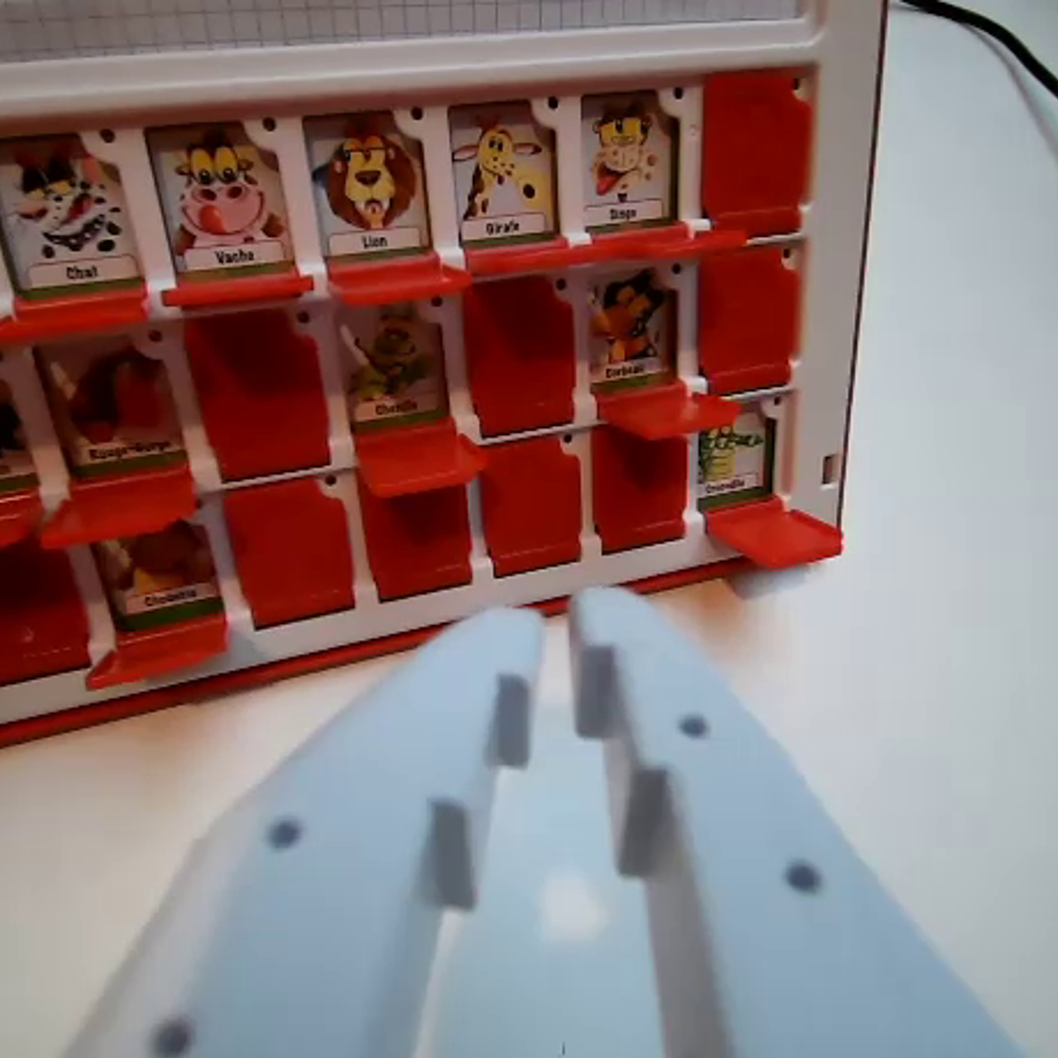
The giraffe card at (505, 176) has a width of 0.9 inches.
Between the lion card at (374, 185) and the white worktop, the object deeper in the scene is the white worktop.
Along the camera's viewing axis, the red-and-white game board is 7.1 inches out.
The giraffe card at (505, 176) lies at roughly 7.3 inches from the camera.
